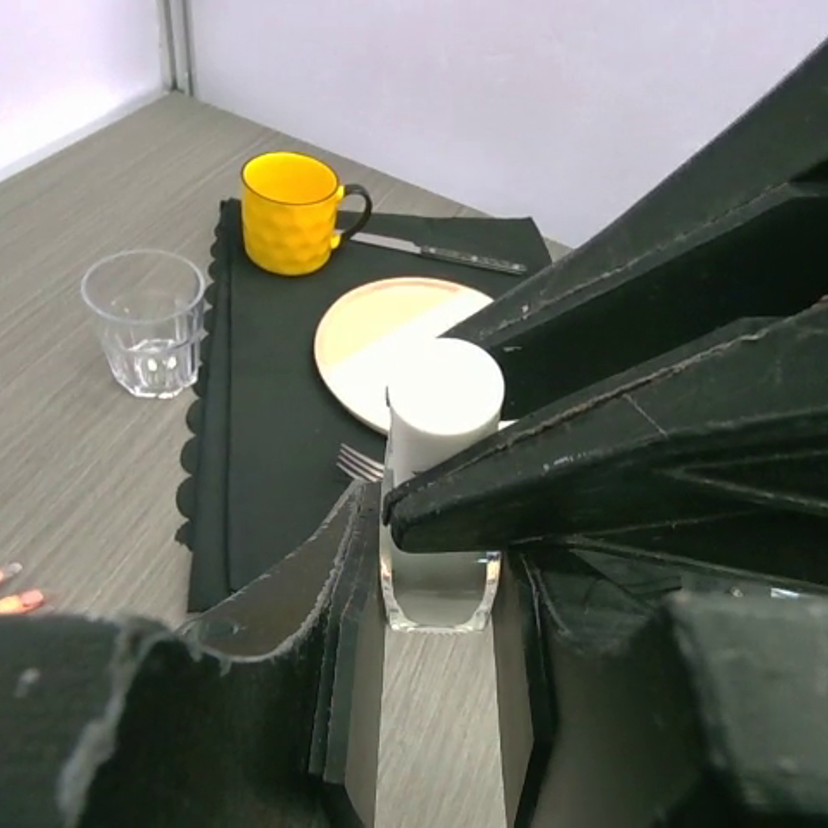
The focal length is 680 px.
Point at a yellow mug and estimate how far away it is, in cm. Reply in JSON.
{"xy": [292, 194], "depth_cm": 64.3}
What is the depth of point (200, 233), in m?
0.682
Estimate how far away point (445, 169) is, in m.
0.831
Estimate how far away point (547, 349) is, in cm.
9.6
